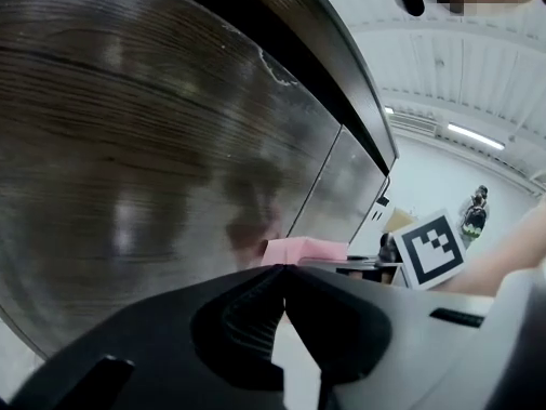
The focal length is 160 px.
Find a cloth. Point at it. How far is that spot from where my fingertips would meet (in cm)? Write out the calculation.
Where the fingertips would meet: pixel (289, 261), depth ≈ 11.0 cm
Cloth: pixel (303, 251), depth ≈ 21.5 cm
Forward = object depth − fingertip depth = 21.5 − 11.0 = 10.5 cm
Right of the fingertips ≈ 2.7 cm
Down from the fingertips ≈ 3.7 cm
Distance = √(forward² + right² + down²) = √(10.5² + 2.7² + 3.7²) = 11.5 cm
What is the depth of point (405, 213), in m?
3.062
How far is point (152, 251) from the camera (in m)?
0.116
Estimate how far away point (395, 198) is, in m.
3.688
